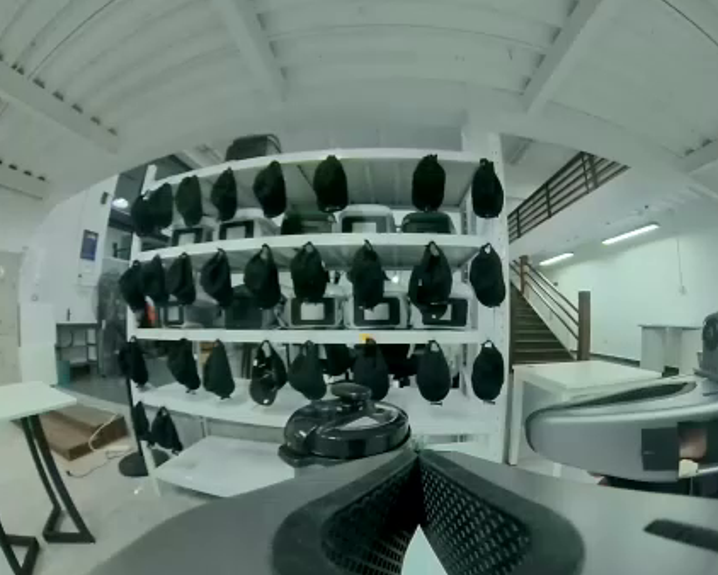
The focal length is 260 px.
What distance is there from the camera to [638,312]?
2593 mm

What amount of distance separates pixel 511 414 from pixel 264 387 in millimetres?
1558

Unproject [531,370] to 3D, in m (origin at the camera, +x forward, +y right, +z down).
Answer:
(1.332, 1.078, 0.508)

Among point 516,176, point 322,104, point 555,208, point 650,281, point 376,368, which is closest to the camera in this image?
point 376,368

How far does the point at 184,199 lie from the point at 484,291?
1495 millimetres

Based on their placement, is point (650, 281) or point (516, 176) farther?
point (516, 176)

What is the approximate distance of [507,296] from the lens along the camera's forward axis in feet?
3.288

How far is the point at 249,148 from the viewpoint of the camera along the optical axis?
1344 millimetres

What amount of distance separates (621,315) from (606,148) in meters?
3.081

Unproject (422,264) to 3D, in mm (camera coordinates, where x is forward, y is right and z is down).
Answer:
(1009, 251, -95)

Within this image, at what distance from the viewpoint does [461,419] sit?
1015mm

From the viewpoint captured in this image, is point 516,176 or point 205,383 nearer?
point 205,383

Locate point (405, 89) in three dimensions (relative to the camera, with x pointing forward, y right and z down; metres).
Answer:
(1.681, 0.278, -1.475)

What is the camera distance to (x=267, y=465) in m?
1.352

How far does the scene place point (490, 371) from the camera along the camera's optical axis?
889 mm

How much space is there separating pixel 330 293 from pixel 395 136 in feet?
5.400

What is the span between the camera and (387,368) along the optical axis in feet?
3.240

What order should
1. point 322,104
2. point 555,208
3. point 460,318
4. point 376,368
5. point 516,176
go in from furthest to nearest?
point 516,176 → point 555,208 → point 322,104 → point 460,318 → point 376,368

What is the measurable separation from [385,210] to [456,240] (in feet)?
1.437

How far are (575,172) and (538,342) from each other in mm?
3056

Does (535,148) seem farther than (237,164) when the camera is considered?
Yes

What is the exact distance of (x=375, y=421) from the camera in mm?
444

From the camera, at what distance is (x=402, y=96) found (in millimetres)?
1696
